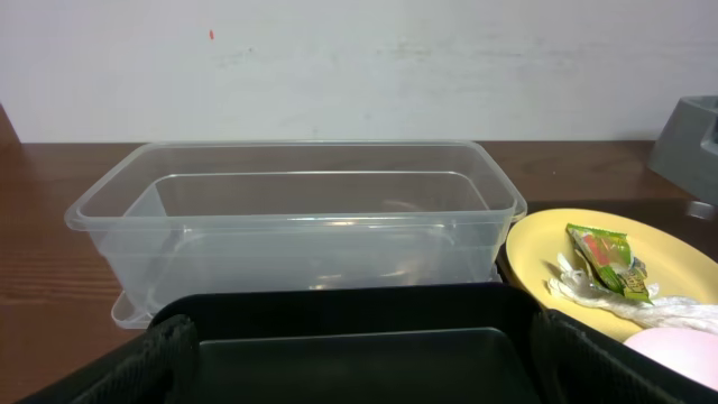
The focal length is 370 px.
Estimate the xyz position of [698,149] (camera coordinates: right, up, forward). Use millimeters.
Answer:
(421, 66, 451)

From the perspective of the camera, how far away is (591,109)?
0.585 metres

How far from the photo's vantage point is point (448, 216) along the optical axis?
24.5cm

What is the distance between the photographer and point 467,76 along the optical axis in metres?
0.554

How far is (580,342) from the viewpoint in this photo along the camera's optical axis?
2.87 inches

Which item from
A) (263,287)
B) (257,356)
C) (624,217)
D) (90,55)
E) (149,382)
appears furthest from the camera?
(90,55)

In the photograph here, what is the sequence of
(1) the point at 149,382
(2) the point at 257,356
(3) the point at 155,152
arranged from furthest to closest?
(3) the point at 155,152, (2) the point at 257,356, (1) the point at 149,382

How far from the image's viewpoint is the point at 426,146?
352 millimetres

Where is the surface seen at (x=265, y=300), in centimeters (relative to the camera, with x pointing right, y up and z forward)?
(-7.1, -7.1, 26.7)

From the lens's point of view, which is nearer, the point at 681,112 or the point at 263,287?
the point at 263,287

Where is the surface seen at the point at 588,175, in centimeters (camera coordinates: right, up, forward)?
(31.8, 3.8, 50.7)

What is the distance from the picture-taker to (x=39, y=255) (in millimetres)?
368

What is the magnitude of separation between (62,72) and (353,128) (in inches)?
17.27

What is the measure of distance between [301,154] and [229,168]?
0.238 ft

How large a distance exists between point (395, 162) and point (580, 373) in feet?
0.979

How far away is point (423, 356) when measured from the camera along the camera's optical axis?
0.267 metres

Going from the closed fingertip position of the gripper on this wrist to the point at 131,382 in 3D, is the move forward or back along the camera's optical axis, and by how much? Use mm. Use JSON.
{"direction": "back", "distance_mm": 22}

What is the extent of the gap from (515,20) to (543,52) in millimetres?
66

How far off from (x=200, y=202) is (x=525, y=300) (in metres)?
0.313

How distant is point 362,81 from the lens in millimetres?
552

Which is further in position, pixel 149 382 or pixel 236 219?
pixel 236 219

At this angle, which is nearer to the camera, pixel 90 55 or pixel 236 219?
pixel 236 219

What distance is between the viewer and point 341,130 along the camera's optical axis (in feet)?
1.941

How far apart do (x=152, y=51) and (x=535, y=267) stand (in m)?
0.572

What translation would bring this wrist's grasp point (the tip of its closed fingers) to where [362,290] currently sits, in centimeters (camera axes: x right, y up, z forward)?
(0.2, -3.1, 17.6)

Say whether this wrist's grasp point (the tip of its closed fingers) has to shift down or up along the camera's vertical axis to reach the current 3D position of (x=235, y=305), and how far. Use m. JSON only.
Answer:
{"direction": "down", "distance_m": 0.042}

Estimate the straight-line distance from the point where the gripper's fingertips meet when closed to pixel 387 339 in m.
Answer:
0.198
